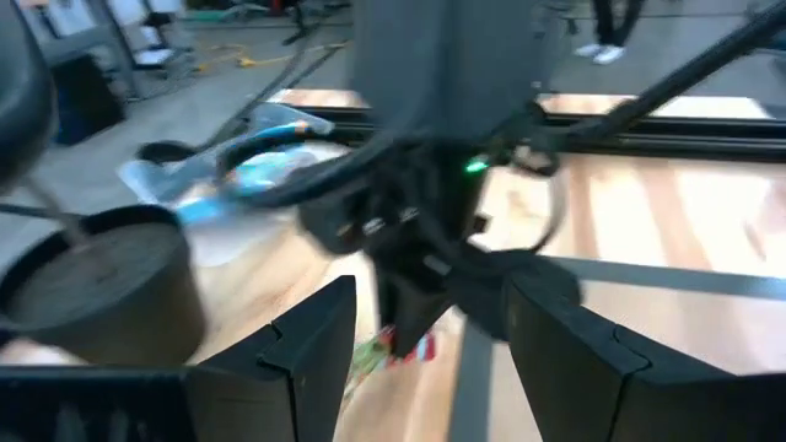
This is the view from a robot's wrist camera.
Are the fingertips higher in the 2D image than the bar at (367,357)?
Yes.
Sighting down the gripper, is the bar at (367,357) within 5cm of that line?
no
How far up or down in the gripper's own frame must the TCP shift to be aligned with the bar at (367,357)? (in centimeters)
Go 11.7cm down.
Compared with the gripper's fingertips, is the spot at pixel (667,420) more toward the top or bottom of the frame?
The spot at pixel (667,420) is nearer the bottom of the frame than the gripper's fingertips.
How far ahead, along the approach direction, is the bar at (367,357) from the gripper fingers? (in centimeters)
12.0cm from the fingertips.
